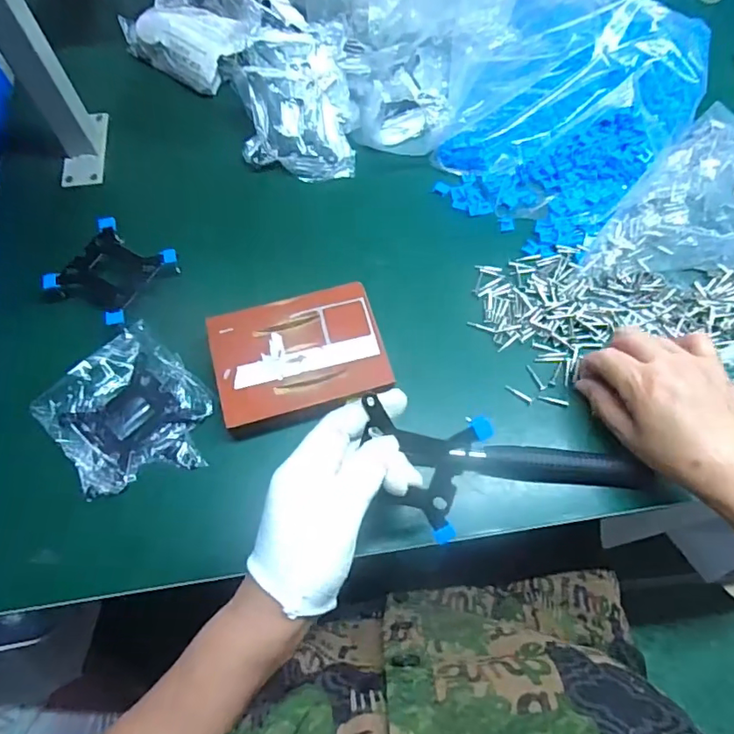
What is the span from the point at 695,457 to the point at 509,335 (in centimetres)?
17.3

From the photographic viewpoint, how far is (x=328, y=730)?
266 millimetres

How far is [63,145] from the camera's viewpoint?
527 mm

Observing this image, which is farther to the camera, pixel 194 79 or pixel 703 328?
pixel 194 79

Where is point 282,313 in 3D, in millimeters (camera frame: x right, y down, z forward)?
(-72, -46, 446)

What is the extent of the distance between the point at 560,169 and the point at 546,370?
0.225 meters

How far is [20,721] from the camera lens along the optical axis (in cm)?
71.3

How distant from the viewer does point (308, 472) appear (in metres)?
0.324

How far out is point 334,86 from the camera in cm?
52.5

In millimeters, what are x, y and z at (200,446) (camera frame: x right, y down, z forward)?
(-136, 65, 429)

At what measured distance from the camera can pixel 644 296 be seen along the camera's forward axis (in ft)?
1.577

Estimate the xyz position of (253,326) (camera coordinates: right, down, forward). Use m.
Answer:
(-0.095, -0.034, 0.440)

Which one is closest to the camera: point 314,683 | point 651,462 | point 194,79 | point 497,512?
point 314,683

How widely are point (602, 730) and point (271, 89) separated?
1.832 feet

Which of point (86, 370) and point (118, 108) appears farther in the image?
point (118, 108)

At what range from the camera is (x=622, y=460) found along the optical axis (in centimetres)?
41.9

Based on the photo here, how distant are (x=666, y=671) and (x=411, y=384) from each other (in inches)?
39.58

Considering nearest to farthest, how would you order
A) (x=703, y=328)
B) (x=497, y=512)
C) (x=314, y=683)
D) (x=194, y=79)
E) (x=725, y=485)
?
(x=314, y=683), (x=725, y=485), (x=497, y=512), (x=703, y=328), (x=194, y=79)

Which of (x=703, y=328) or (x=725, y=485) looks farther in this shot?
(x=703, y=328)

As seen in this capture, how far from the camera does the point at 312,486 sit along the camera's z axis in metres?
0.319

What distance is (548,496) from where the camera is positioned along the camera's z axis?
0.420m

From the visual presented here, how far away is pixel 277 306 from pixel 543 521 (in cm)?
28.0

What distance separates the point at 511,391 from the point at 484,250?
143mm
